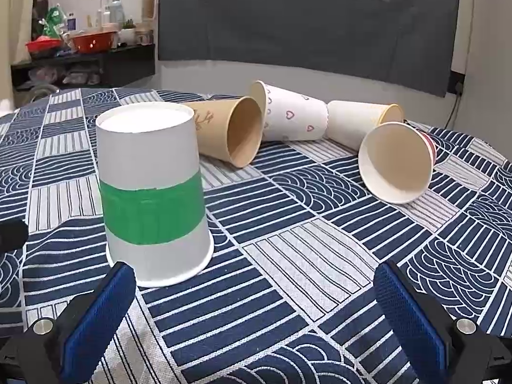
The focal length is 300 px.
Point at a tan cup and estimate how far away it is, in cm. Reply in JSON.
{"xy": [236, 140], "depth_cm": 30.1}
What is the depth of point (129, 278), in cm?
10.6
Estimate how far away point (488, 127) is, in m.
0.693
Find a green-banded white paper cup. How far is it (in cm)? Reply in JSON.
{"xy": [151, 192], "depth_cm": 13.6}
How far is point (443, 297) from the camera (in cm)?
15.2
